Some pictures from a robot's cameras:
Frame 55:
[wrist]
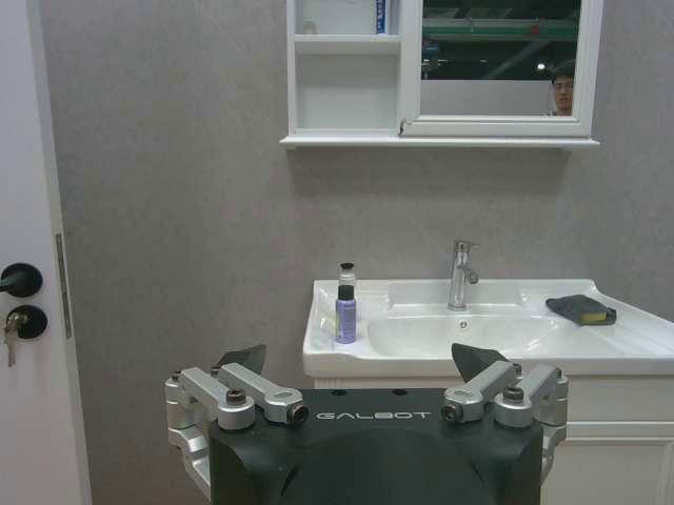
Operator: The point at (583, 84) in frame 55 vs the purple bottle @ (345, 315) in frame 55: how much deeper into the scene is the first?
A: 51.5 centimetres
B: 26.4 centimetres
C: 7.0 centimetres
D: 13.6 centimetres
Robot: D: 13.6 centimetres
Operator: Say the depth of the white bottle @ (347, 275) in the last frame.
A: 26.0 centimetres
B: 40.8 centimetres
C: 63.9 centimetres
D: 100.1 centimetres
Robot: D: 100.1 centimetres
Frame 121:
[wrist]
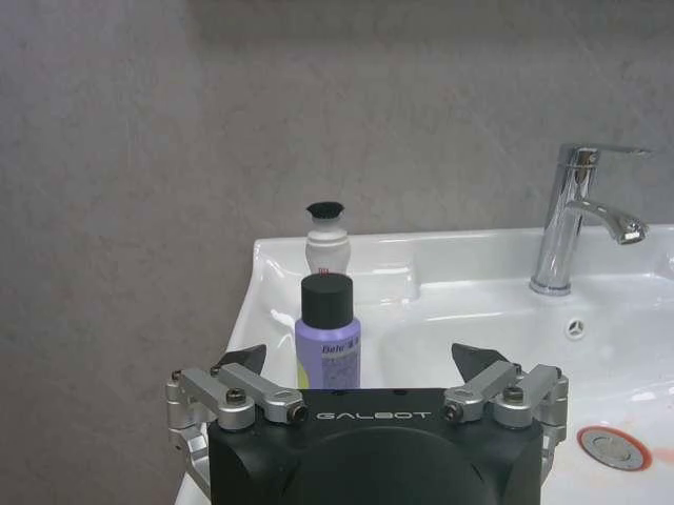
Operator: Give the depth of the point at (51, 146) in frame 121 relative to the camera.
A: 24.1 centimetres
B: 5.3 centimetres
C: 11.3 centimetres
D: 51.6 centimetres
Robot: D: 51.6 centimetres
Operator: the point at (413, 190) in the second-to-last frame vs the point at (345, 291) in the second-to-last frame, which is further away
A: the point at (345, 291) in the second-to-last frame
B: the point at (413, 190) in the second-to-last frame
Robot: B: the point at (413, 190) in the second-to-last frame
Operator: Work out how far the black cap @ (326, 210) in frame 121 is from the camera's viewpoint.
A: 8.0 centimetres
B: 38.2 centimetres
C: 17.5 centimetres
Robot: B: 38.2 centimetres
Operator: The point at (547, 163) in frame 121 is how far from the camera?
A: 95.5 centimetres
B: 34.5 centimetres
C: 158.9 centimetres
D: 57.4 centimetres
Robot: D: 57.4 centimetres
